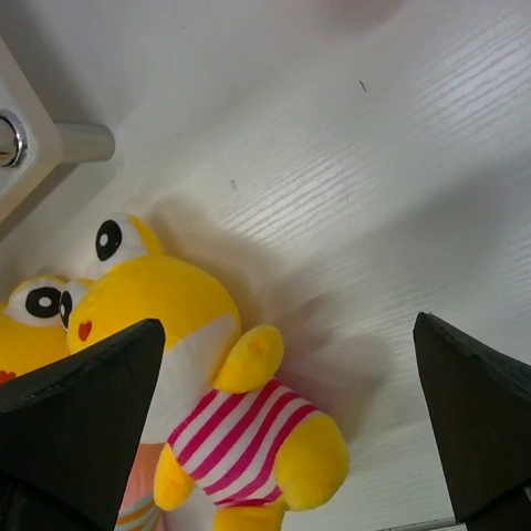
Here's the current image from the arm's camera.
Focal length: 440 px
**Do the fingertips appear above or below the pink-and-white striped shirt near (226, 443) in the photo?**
Above

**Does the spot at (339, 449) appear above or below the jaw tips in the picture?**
Below

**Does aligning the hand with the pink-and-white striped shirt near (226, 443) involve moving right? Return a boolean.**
False

